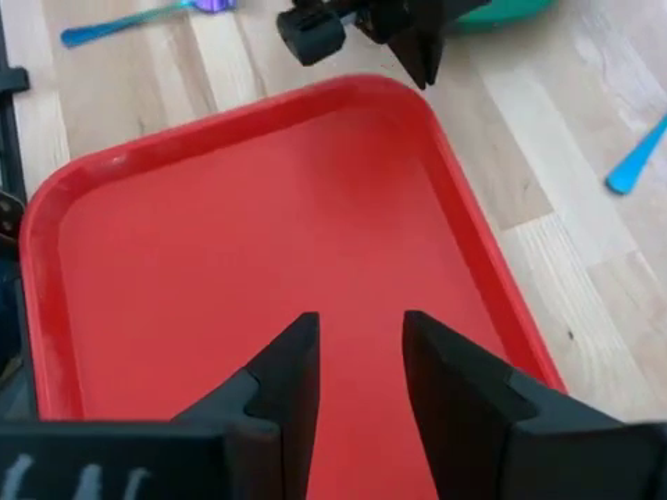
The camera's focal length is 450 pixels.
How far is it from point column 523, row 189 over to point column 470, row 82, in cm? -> 10.9
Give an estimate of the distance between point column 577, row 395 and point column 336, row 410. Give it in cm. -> 16.9
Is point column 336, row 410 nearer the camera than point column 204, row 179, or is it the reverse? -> point column 336, row 410
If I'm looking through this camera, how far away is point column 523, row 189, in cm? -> 36.9
